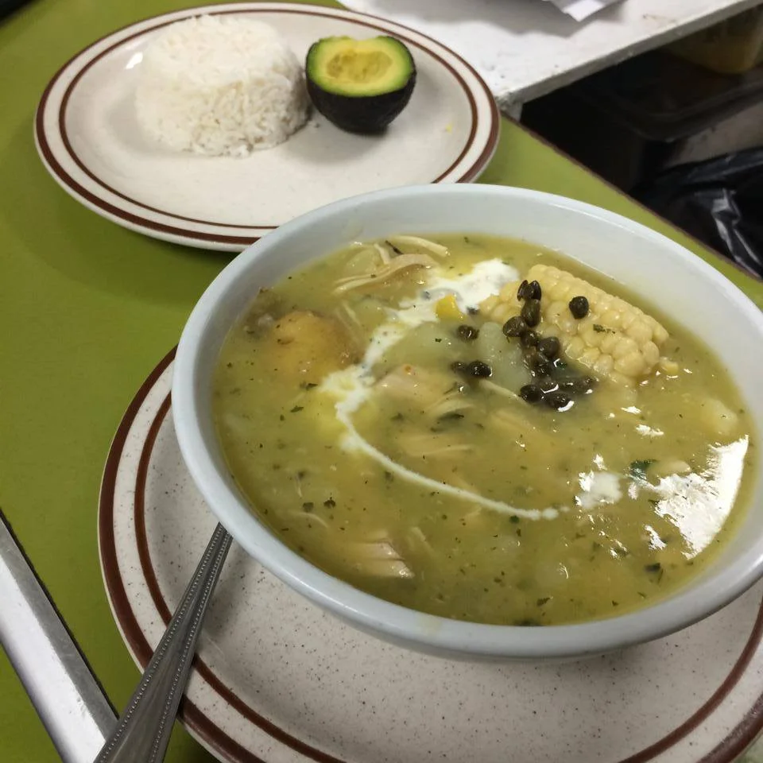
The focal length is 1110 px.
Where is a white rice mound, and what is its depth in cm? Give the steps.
Pixel: (221, 87)
Edges: (138, 84), (305, 91)
Size in pixels = sqrt((305 - 138)**2 + (91 - 84)**2) = 167 px
True size ~ 9.1 cm
Distance = focal length * true size / size in pixels = 1110 * 9.1 / 167 = 60.5 cm
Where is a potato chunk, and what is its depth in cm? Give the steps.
Pixel: (309, 347)
Edges: (268, 349), (356, 347)
Size in pixels = sqrt((356 - 268)**2 + (349 - 347)**2) = 88 px
True size ~ 3.3 cm
Distance = focal length * true size / size in pixels = 1110 * 3.3 / 88 = 41.6 cm
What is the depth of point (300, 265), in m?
0.44
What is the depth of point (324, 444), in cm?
39.4
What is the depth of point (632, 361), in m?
0.42
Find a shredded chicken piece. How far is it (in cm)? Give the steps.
Pixel: (385, 272)
Edges: (334, 289), (430, 257)
Size in pixels = sqrt((430 - 334)**2 + (289 - 257)**2) = 101 px
True size ~ 4.1 cm
Distance = focal length * true size / size in pixels = 1110 * 4.1 / 101 = 45.1 cm
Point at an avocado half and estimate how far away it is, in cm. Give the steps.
Pixel: (360, 81)
Edges: (305, 75), (413, 86)
Size in pixels = sqrt((413 - 305)**2 + (86 - 75)**2) = 109 px
True size ~ 5.9 cm
Distance = focal length * true size / size in pixels = 1110 * 5.9 / 109 = 60.1 cm
